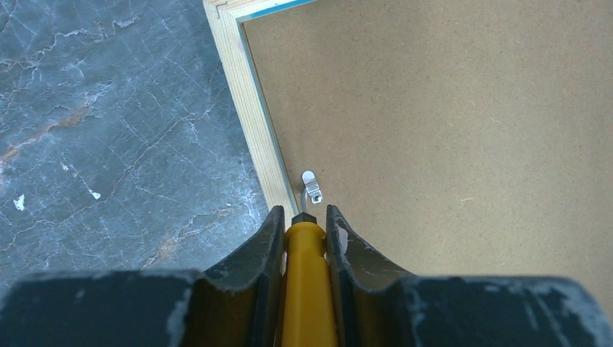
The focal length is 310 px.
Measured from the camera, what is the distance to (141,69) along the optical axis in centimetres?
18.8

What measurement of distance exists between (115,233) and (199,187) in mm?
65

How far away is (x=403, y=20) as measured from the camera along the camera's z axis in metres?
0.182

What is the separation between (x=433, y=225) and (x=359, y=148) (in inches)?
2.82

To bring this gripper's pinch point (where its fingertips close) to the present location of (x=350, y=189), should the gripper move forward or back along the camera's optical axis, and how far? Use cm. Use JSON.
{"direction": "forward", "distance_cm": 4.9}

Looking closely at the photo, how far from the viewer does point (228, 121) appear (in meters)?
0.197

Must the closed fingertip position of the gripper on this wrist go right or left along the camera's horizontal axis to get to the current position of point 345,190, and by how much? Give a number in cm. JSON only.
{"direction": "right", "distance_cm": 2.4}

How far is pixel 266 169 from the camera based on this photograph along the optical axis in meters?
0.184

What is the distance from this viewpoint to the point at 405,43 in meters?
0.184

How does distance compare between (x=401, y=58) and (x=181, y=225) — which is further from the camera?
(x=181, y=225)

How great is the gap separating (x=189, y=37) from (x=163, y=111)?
0.048m

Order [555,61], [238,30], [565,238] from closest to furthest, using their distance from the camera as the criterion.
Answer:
[238,30] < [555,61] < [565,238]

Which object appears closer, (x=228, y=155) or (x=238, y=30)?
(x=238, y=30)

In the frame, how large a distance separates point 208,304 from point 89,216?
0.217 meters

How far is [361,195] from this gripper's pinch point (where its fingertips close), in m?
0.061

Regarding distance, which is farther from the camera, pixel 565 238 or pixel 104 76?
pixel 565 238

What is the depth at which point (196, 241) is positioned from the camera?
20.9 cm

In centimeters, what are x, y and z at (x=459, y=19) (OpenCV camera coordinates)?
(8.8, -9.2, 18.4)

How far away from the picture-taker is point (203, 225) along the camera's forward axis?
20.8 centimetres

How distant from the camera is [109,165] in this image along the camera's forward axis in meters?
0.198

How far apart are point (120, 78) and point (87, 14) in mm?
39

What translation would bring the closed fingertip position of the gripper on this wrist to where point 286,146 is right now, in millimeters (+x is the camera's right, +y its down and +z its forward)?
(-13, -36, 43)

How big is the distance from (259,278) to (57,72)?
0.662 feet

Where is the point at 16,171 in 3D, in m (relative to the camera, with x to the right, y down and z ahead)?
(-0.186, -0.002, 0.196)

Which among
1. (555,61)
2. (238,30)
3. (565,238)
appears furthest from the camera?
(565,238)

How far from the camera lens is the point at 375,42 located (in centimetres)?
18.3

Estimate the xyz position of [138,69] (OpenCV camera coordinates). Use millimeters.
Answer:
(-105, -64, 188)
